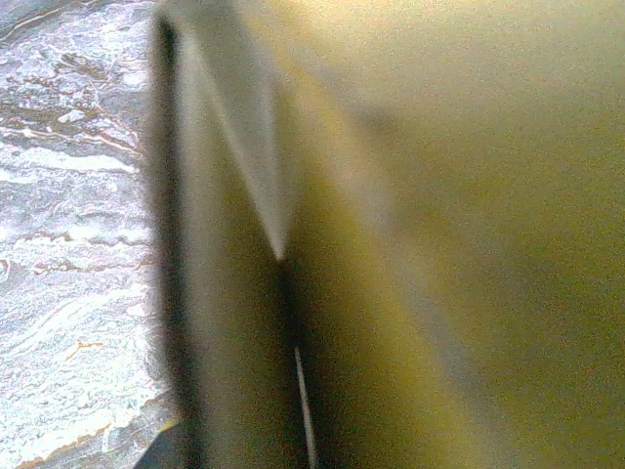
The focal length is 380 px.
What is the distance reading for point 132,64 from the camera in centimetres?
29.0

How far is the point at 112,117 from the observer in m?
0.274

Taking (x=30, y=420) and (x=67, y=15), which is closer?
(x=30, y=420)

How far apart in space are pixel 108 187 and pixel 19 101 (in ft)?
0.269

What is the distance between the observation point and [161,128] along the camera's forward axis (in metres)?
0.284

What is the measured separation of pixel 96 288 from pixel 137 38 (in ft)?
0.645

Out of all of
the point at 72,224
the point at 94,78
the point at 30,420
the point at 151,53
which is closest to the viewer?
the point at 30,420

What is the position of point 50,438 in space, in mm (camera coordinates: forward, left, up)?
(213, 150, -114)

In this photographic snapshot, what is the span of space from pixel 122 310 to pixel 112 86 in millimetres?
164

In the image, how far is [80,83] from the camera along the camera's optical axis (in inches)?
10.73

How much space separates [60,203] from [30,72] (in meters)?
0.098

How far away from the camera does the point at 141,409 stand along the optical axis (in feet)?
0.760

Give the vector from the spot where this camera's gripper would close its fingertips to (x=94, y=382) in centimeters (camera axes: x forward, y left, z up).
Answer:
(13.4, 13.5, -5.3)

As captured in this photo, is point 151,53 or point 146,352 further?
point 151,53

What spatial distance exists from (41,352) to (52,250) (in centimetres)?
6.1

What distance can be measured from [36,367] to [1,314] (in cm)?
3.8

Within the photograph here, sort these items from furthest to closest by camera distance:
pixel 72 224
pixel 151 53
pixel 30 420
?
pixel 151 53 > pixel 72 224 > pixel 30 420

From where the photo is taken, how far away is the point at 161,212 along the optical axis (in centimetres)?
26.8

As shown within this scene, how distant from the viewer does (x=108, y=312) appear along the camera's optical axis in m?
0.240

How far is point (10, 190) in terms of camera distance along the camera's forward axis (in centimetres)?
23.9

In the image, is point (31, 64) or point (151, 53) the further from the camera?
point (151, 53)

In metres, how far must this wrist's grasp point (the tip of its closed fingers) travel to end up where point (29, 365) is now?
0.213

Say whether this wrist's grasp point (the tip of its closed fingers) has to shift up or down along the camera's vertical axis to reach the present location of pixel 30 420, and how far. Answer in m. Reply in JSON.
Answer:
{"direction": "down", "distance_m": 0.069}

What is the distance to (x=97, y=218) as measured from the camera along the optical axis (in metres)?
0.252

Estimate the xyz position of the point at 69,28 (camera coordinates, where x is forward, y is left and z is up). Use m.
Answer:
(0.281, 0.184, 0.153)

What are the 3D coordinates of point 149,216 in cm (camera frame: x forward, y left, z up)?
(26.5, 11.6, 1.3)
